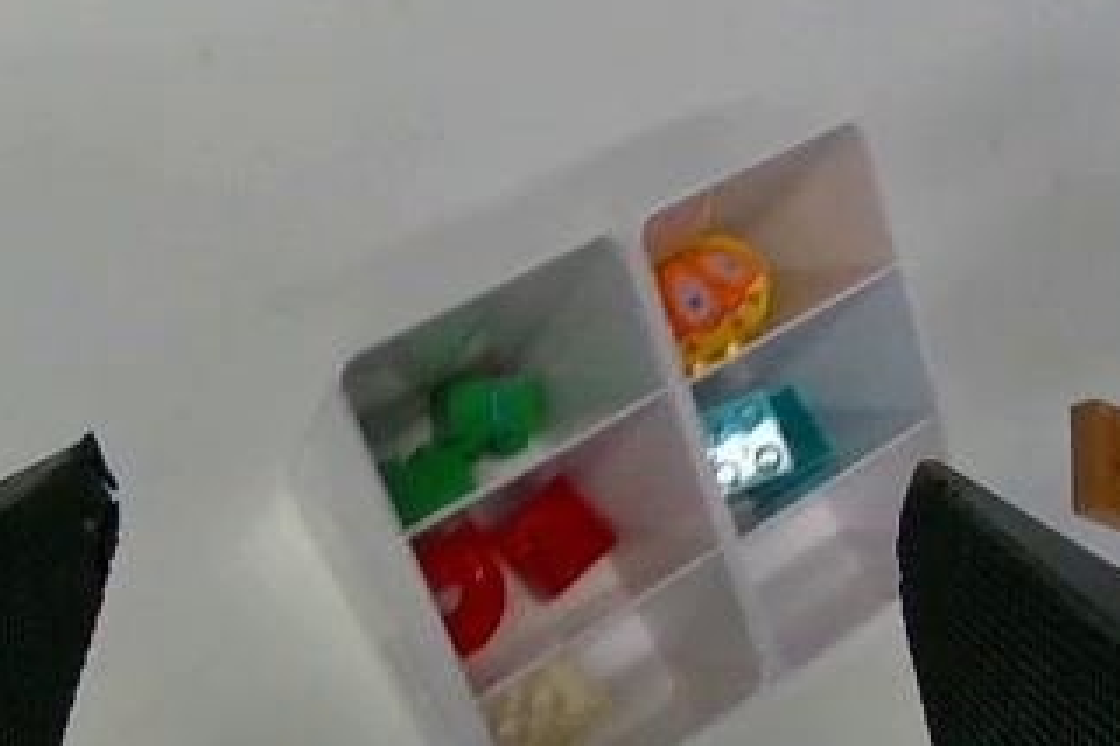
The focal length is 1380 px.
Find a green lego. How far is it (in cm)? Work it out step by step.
Location: (491, 415)
Endpoints: (435, 416), (544, 416)
Apparent size = 544 - 435 = 109 px
True size ≈ 3.8 cm
Distance = focal length · true size / apparent size = 1380 · 3.8 / 109 = 48.1 cm
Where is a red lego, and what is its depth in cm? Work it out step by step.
Location: (551, 537)
Endpoints: (517, 569), (590, 503)
Apparent size = √((590 - 517)² + (569 - 503)²) = 98 px
True size ≈ 3.4 cm
Distance = focal length · true size / apparent size = 1380 · 3.4 / 98 = 47.9 cm
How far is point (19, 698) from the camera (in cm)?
12.5
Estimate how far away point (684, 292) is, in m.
0.474
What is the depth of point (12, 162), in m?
0.483
